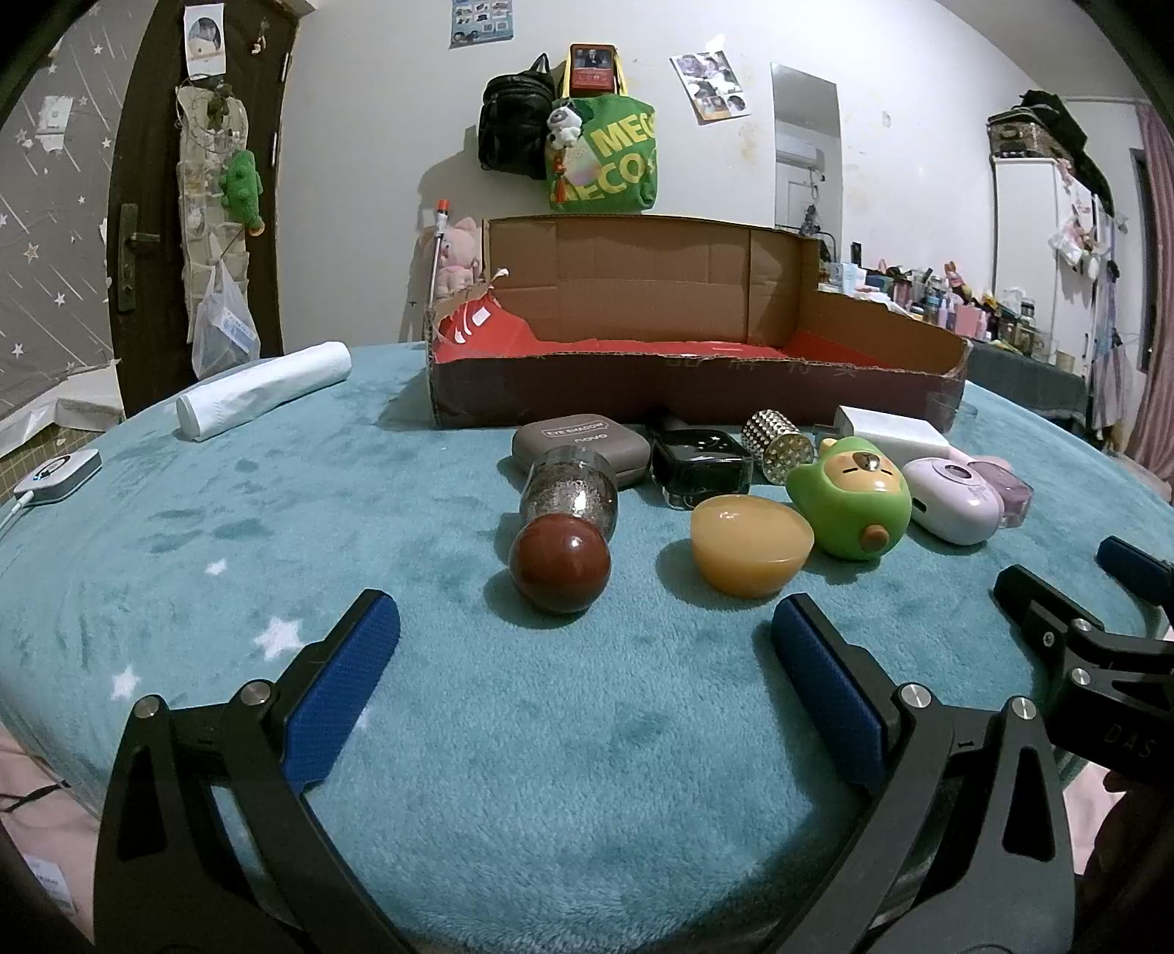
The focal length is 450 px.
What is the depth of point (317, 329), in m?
1.354
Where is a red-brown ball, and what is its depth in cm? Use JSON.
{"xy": [560, 561], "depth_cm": 10.6}
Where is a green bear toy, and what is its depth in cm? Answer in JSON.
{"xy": [853, 494], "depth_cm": 12.3}
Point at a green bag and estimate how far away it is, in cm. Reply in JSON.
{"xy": [605, 170], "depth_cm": 108.3}
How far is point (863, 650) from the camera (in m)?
0.074
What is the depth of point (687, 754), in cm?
7.6
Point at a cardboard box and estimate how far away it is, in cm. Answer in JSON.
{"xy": [609, 282], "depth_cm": 44.9}
